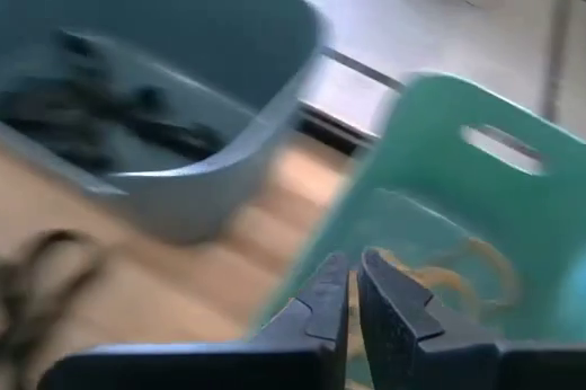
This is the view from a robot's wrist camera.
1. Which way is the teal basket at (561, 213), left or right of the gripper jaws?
Right
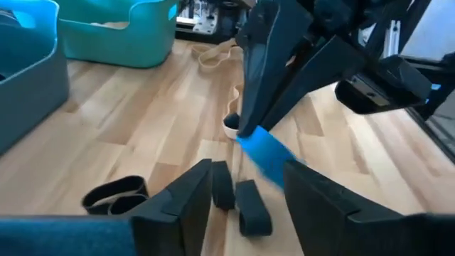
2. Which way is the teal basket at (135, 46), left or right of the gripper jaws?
Left
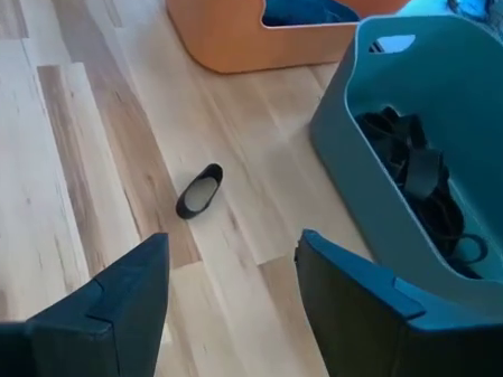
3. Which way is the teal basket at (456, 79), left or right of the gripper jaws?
Right
